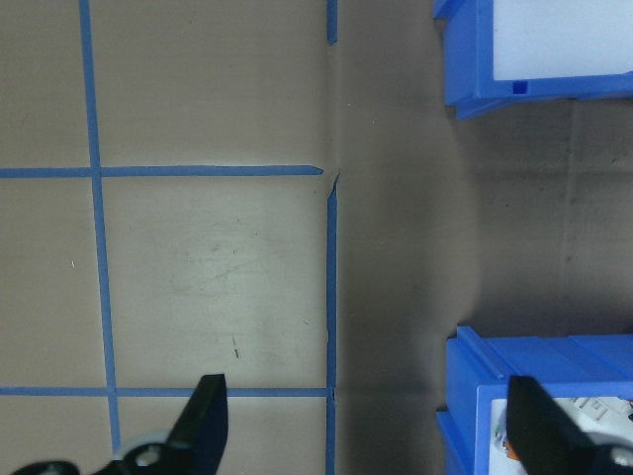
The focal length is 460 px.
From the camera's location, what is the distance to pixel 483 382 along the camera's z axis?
373 mm

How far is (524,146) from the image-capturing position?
45.2cm

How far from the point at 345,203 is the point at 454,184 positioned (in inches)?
4.34

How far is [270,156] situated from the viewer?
1.504 feet

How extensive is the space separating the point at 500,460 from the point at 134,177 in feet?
1.408

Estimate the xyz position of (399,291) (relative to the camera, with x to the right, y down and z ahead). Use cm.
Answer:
(8.1, 5.6, 47.5)

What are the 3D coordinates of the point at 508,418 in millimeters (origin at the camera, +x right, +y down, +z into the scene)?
(57, 55, 139)

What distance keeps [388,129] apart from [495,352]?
238mm

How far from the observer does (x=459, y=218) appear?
463mm

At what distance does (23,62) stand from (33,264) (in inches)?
8.01

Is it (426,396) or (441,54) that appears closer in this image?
(441,54)

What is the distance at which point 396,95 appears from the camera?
0.448 metres

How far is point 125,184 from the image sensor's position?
46.5 cm

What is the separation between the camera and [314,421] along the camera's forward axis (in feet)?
1.631

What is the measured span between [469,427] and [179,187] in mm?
356

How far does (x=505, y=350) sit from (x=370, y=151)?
0.234 metres

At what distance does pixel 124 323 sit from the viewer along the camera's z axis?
0.486 metres

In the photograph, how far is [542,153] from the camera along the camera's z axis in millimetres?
452

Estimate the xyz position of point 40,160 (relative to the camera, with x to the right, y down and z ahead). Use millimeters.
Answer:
(-285, -78, 464)

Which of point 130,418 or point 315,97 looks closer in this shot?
point 315,97

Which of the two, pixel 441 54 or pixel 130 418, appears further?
pixel 130 418
